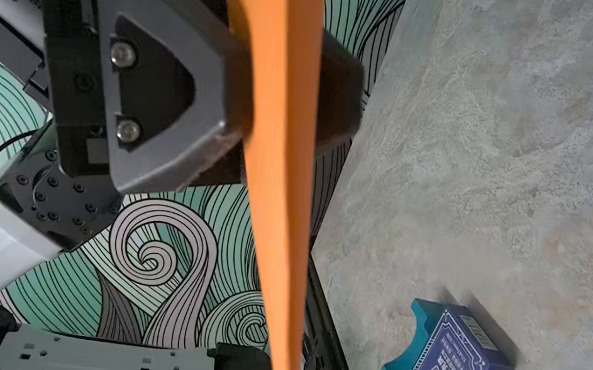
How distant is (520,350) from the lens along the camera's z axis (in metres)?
0.26

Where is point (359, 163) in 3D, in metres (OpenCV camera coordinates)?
(0.082, -0.023, 0.566)

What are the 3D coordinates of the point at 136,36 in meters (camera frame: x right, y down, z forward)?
(-0.046, -0.039, 0.126)

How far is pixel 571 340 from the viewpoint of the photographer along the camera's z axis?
0.749 feet

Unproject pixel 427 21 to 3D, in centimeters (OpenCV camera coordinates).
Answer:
(13.9, -16.0, 47.8)

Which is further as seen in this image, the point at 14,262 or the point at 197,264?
the point at 197,264

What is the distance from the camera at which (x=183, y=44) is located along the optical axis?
0.347 feet

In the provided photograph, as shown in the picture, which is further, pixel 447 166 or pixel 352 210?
pixel 352 210

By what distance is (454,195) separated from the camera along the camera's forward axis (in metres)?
0.36

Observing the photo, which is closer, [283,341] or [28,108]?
[283,341]

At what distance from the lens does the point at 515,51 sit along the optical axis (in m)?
0.33

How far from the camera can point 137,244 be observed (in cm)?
70.1

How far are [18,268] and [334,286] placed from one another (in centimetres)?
37.0

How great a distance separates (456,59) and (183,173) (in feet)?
1.17

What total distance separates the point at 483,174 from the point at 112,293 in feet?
2.12

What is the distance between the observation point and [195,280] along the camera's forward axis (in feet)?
2.44

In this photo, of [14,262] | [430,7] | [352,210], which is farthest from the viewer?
[352,210]

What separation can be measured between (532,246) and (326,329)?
1.088 feet

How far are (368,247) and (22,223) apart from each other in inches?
13.55

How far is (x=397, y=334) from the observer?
0.39 metres

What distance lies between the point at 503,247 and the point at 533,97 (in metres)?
0.10

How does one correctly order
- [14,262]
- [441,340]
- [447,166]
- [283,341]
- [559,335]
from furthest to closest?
1. [447,166]
2. [441,340]
3. [14,262]
4. [559,335]
5. [283,341]

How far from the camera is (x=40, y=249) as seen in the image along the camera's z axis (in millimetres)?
265
